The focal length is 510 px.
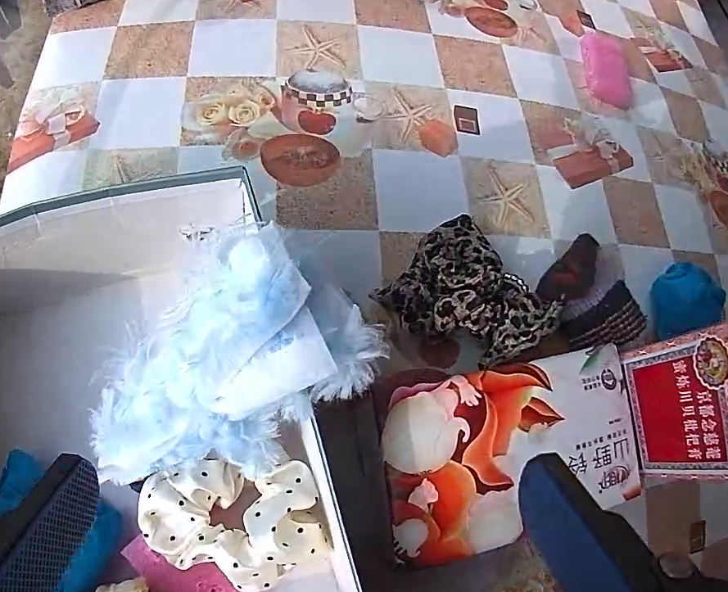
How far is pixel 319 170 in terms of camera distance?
327mm

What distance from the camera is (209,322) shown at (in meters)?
0.170

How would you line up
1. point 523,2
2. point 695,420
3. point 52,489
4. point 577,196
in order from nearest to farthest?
point 52,489, point 695,420, point 577,196, point 523,2

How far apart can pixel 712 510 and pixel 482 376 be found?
278 mm

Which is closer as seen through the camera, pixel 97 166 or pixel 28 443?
pixel 28 443

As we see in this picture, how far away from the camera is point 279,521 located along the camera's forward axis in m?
0.201

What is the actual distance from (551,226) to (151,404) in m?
0.297

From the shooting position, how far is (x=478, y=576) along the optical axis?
272 mm

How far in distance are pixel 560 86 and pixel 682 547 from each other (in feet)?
1.303

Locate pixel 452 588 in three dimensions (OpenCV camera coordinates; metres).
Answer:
(0.058, 0.177, 0.267)

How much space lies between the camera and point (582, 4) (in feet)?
1.490

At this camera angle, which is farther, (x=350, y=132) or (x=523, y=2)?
(x=523, y=2)

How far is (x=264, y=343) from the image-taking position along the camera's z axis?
17.0 centimetres

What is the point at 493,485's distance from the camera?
0.225 m

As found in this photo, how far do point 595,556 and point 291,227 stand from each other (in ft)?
0.883

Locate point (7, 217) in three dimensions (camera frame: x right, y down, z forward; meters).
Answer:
(-0.158, -0.038, 0.183)

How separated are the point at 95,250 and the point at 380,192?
184 mm

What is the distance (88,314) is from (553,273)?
28.3 cm

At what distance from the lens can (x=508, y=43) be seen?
0.402m

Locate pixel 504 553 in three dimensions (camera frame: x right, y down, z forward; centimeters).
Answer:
(9.2, 16.0, 27.9)

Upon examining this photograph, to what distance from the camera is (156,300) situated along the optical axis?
27.8cm

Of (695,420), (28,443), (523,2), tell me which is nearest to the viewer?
(695,420)

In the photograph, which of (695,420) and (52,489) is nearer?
(52,489)
